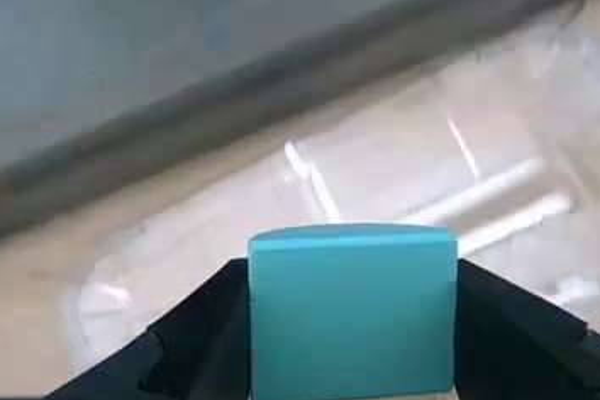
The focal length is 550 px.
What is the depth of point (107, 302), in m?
0.207
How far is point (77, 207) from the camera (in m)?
0.214
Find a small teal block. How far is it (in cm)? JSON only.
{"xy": [350, 280], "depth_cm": 9.0}
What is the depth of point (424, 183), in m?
0.206
